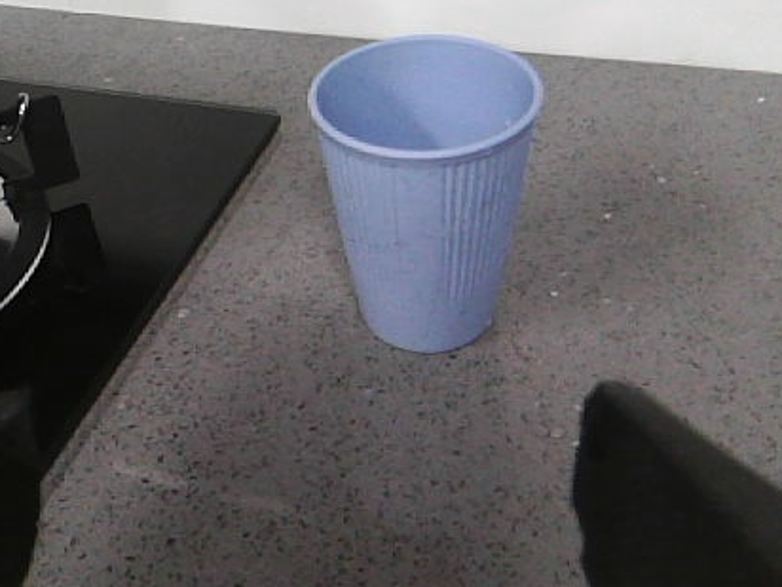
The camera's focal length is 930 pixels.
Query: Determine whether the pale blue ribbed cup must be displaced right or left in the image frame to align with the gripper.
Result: Left
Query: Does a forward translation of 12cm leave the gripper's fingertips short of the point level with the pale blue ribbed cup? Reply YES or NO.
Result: YES
